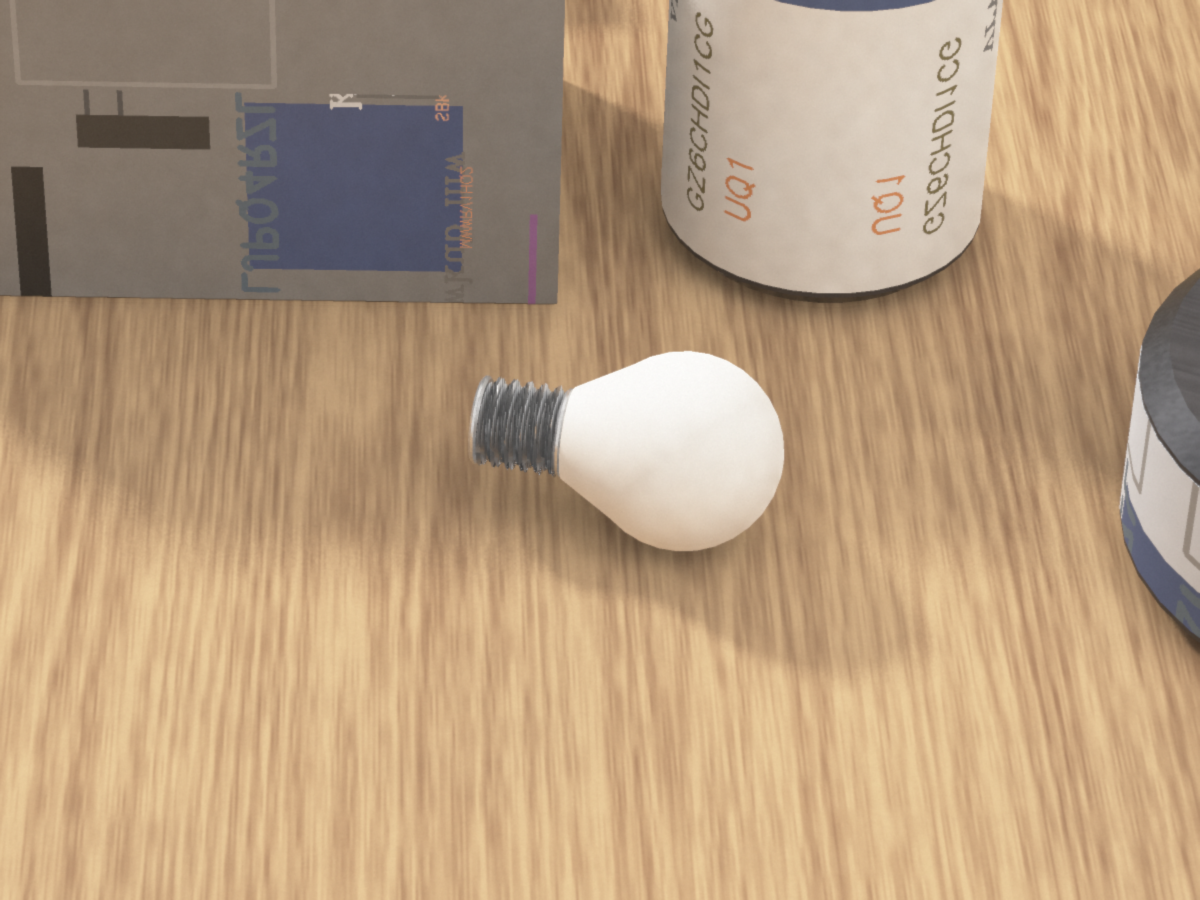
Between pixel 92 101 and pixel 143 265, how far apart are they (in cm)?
3.2

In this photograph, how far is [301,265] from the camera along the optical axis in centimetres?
65.6

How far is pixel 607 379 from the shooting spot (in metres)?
0.61

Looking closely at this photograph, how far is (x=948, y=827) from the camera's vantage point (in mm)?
569

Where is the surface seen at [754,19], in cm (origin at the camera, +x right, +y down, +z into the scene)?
(2.4, -6.6, 63.0)

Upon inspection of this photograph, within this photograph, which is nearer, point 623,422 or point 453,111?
point 623,422

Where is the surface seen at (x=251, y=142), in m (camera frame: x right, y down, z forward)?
(-0.055, -0.048, 0.641)

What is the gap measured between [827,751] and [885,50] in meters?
0.12

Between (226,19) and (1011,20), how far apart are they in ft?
0.55

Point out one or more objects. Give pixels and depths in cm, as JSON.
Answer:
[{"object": "bulb", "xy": [645, 445], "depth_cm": 59.6}]

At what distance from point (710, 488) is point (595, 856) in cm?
6.2

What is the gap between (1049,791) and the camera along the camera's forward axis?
57.6 centimetres

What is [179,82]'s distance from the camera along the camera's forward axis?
63.3 cm

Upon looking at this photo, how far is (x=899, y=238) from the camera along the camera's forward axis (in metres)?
0.65

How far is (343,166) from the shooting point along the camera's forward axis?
2.112 feet

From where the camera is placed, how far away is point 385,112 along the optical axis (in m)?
0.64

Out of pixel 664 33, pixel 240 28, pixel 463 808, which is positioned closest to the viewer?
pixel 463 808

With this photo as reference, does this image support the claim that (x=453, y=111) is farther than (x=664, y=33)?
No
